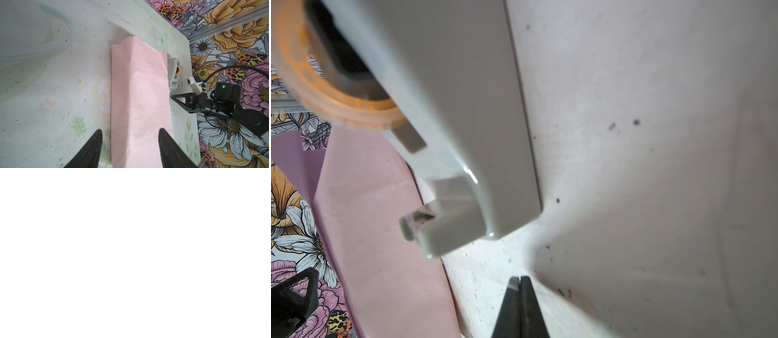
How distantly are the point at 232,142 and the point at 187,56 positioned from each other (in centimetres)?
50.5

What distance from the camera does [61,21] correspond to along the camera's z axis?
18.7 centimetres

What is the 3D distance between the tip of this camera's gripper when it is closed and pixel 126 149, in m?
0.091

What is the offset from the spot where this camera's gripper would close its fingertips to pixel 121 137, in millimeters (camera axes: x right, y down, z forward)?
(-17, 47, 82)

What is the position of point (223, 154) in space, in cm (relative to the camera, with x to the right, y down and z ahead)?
(52.3, 39.4, 53.9)

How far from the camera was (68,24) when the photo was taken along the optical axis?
19.5cm

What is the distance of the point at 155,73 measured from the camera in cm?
22.8

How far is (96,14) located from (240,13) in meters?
0.730

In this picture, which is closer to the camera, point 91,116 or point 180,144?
point 91,116

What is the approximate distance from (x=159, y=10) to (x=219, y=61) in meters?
0.466

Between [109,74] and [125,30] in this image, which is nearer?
[109,74]

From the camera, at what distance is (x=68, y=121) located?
0.577 feet

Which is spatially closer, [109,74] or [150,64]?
[150,64]

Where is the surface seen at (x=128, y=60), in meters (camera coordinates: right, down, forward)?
(-0.005, -0.037, 0.187)

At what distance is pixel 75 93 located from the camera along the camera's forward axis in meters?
0.188

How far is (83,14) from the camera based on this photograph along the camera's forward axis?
217 mm

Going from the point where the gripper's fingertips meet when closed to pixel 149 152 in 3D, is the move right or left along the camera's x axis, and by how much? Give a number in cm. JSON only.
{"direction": "right", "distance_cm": 3.7}

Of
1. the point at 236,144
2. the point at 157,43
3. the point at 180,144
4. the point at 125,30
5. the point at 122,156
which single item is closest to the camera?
the point at 122,156

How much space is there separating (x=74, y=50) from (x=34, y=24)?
0.068m

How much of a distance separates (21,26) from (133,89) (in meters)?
0.207

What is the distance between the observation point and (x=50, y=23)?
17.5 cm

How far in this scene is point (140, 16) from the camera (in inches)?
13.61

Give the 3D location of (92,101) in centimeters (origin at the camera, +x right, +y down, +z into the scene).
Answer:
(-8.4, 4.3, 20.7)

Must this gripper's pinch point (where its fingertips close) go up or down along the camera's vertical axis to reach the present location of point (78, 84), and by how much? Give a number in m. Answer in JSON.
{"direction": "up", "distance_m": 0.044}

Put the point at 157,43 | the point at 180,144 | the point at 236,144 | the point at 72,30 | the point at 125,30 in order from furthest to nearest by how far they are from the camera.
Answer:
the point at 236,144
the point at 180,144
the point at 157,43
the point at 125,30
the point at 72,30

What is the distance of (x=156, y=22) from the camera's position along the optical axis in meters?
0.410

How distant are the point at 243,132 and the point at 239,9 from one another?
22.87 inches
